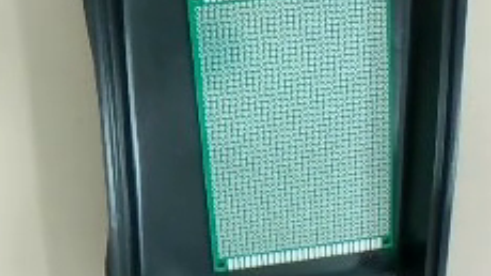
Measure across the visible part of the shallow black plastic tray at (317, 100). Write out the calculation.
Physical size ≈ 13.2 cm
Opposite edges: (101, 116), (457, 91)
Size in the image = √((457 - 101)² + (116 - 91)²) = 357 px
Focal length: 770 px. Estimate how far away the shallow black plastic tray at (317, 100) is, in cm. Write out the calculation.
Distance = focal length · physical size / size in the image = 770 · 13.2 / 357 = 28.5 cm
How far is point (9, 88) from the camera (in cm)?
29.3
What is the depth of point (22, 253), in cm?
31.7
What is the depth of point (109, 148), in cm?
27.0
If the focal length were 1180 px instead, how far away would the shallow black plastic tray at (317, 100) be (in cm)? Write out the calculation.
Distance = focal length · physical size / size in the image = 1180 · 13.2 / 357 = 43.6 cm
